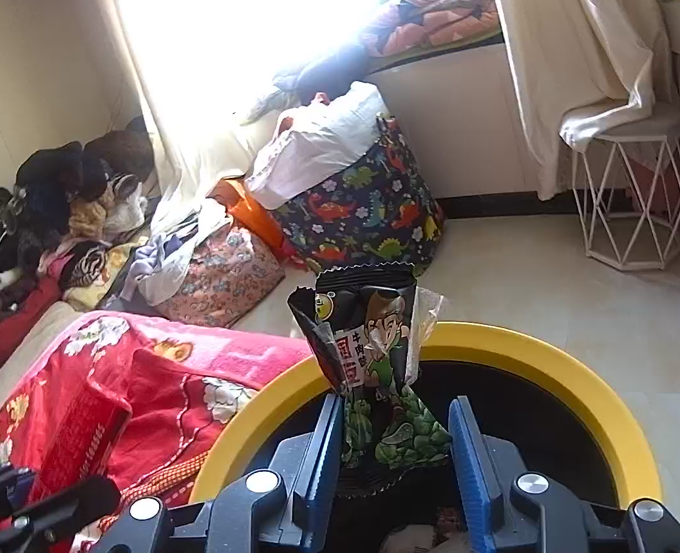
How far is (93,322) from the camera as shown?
754 millimetres

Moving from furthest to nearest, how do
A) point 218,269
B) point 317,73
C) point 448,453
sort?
point 218,269 > point 317,73 > point 448,453

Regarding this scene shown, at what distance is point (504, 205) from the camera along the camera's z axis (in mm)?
1358

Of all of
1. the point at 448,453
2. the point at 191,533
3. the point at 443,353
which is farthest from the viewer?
the point at 443,353

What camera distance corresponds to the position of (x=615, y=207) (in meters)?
1.082

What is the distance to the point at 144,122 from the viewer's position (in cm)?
188.3

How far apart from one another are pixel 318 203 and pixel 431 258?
44.6cm

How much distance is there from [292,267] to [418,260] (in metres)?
0.647

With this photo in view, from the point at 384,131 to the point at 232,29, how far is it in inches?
46.31

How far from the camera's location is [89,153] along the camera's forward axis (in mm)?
1555

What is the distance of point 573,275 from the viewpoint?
99.0 cm

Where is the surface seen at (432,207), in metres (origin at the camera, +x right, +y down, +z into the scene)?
(0.318, -0.246, 1.345)

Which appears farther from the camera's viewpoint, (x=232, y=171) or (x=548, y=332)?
(x=232, y=171)

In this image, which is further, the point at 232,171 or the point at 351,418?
the point at 232,171

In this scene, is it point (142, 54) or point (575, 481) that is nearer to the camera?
point (575, 481)

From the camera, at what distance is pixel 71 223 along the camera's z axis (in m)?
1.498

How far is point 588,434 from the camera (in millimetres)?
180

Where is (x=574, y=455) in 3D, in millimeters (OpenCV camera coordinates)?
(141, 110, 193)

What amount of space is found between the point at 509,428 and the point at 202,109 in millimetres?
1868

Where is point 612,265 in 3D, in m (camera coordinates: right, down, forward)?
(0.765, -0.047, 0.927)

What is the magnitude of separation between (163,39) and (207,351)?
175.2 cm

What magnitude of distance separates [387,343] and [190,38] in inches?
79.15

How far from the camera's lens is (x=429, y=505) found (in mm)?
340
